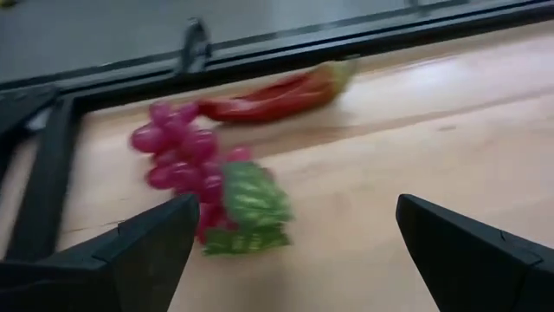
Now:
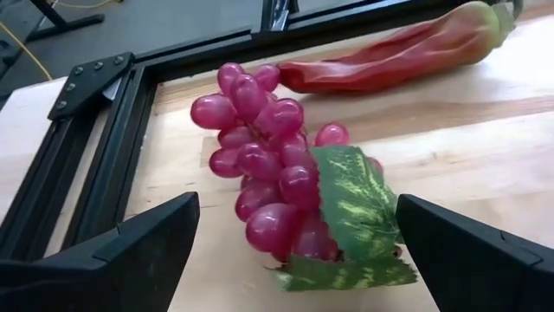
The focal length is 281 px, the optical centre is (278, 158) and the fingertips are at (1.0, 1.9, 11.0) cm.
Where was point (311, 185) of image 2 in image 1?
[223, 189]
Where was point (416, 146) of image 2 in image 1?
[300, 158]
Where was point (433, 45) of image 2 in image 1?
[305, 89]
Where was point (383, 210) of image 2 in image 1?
[270, 200]
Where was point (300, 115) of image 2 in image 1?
[215, 141]
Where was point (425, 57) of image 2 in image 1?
[300, 97]
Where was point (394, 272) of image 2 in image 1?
[273, 236]
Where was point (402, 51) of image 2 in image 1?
[286, 92]
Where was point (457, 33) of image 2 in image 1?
[319, 82]
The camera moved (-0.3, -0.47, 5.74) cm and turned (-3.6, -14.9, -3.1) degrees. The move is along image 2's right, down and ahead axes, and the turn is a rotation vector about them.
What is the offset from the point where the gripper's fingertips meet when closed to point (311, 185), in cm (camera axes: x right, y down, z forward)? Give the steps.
Match in image 1: (223, 189)
Lens distortion: small
Without the rotation = (223, 189) rotated by (3.6, 14.9, 3.1) degrees = (296, 170)
Parallax in x = 296 - 311 = -15 px
Pixels from centre = 296 - 278 = 18 px
Depth = (focal length * move right - pixels from centre * move ahead) / parallax = (281 * (-0.3) - 18 * 5.74) / (-15) = (-84.3 - 103.32) / (-15) = -187.62 / (-15) = 12.5 cm
Right of the camera = (x - centre x) * depth / focal length = (311 - 278) * 12.5 / 281 = 1.5 cm
Down from the camera = (y - centre y) * depth / focal length = (185 - 158) * 12.5 / 281 = 1.2 cm
Offset = (right, down, depth) - fingertips = (1.5, 1.2, 12.5) - (1.0, 1.9, 11.0) = (0.5, -0.7, 1.5) cm
Between the fingers? no
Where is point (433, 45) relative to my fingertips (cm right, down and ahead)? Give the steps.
Match in image 1: (305, 89)
Lens distortion: small
Without the rotation = (305, 89) rotated by (3.6, 14.9, 3.1) degrees = (388, 69)
Parallax in x = 388 - 433 = -45 px
Pixels from centre = 388 - 278 = 110 px
Depth = (focal length * move right - pixels from centre * move ahead) / parallax = (281 * (-0.3) - 110 * 5.74) / (-45) = (-84.3 - 631.4) / (-45) = -715.7 / (-45) = 15.9 cm
Right of the camera = (x - centre x) * depth / focal length = (433 - 278) * 15.9 / 281 = 8.8 cm
Down from the camera = (y - centre y) * depth / focal length = (45 - 158) * 15.9 / 281 = -6.4 cm
Offset = (right, down, depth) - fingertips = (8.8, -6.4, 15.9) - (1.0, 1.9, 11.0) = (7.8, -8.3, 4.9) cm
Between the fingers? no
